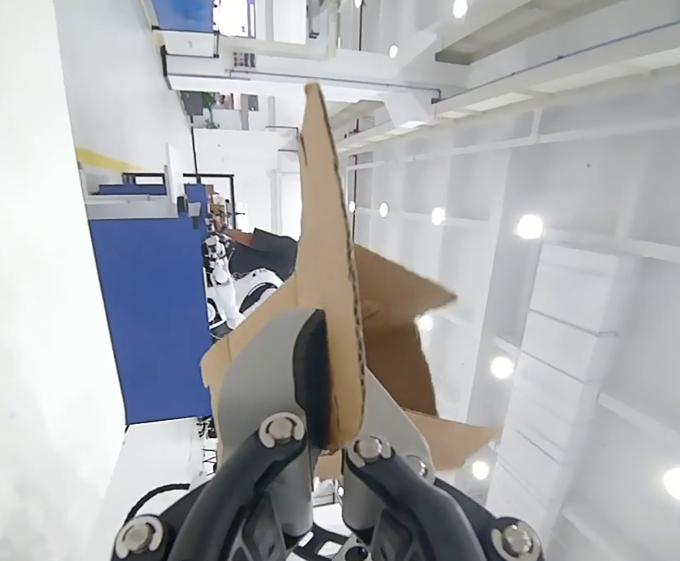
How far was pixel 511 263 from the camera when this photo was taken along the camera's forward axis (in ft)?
20.039

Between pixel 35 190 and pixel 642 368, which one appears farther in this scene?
pixel 642 368

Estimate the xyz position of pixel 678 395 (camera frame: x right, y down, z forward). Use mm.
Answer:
(3684, 1207, 4017)

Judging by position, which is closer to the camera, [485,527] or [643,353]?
[485,527]

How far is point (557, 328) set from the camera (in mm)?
5118

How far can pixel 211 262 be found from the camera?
2183 millimetres

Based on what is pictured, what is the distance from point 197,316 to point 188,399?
258 mm

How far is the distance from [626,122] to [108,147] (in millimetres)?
5636

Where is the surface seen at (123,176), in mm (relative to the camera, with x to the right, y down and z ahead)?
(-1821, -879, 3330)

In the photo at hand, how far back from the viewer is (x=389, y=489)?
75mm

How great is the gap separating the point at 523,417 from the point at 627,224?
9.120 feet

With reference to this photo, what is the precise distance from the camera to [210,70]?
582.4 centimetres

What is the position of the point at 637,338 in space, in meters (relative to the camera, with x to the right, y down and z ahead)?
(3.484, 0.658, 4.492)

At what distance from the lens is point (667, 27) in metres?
4.119

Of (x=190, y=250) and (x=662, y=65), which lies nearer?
(x=190, y=250)

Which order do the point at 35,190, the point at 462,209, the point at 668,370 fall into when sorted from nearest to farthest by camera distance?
1. the point at 35,190
2. the point at 668,370
3. the point at 462,209

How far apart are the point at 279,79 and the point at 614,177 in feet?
15.747

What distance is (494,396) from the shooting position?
6.103m

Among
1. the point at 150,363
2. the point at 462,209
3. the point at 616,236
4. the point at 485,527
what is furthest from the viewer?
the point at 462,209

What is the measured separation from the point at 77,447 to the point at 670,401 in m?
5.508

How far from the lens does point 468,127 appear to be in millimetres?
7000

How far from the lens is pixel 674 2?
4098 mm

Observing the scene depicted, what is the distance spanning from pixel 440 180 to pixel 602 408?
453.2 centimetres
